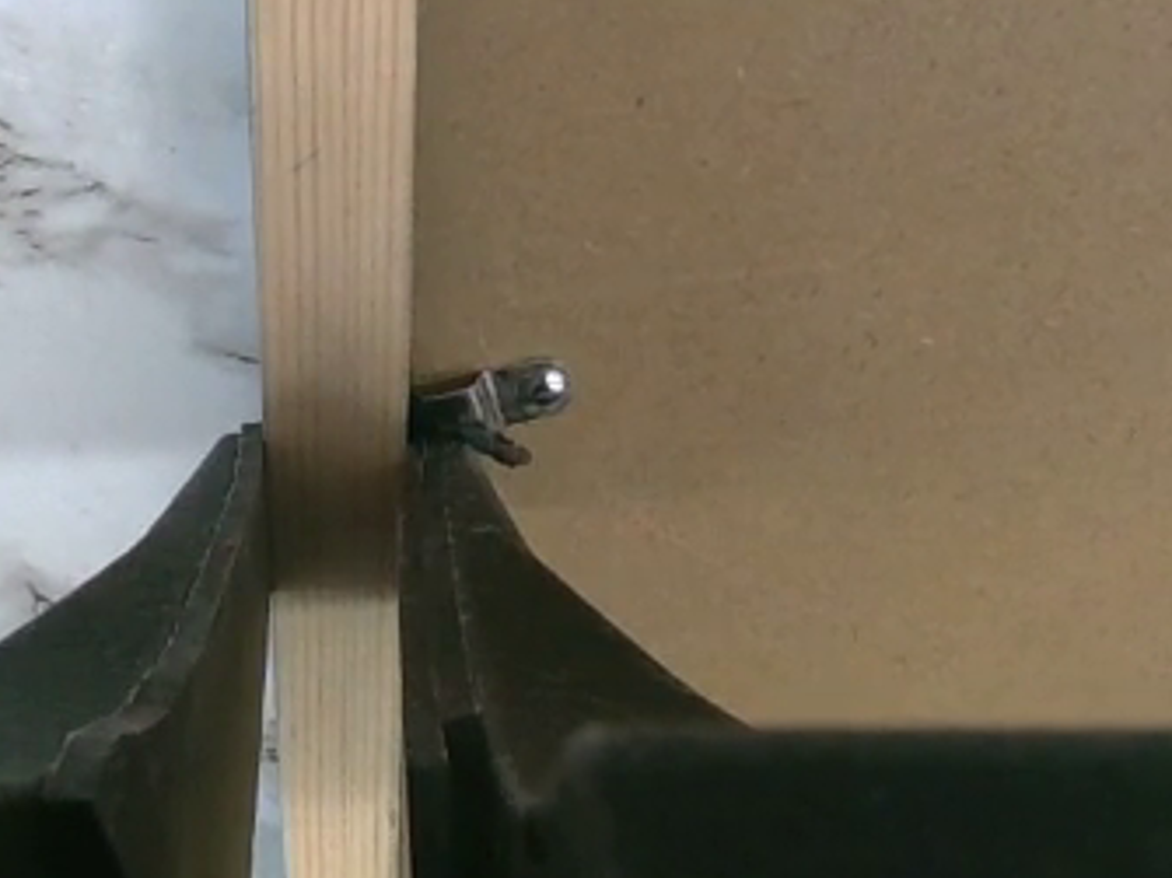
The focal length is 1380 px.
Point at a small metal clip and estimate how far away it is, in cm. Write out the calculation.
Pixel: (467, 411)
Endpoints: (482, 372), (502, 465)
Size in the image = sqrt((502 - 482)^2 + (465 - 372)^2) = 95 px
True size: about 1.1 cm
Distance = focal length * true size / size in the image = 1380 * 1.1 / 95 = 16.0 cm
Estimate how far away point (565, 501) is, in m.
0.162
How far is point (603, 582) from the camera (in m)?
0.168
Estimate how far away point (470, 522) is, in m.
0.113
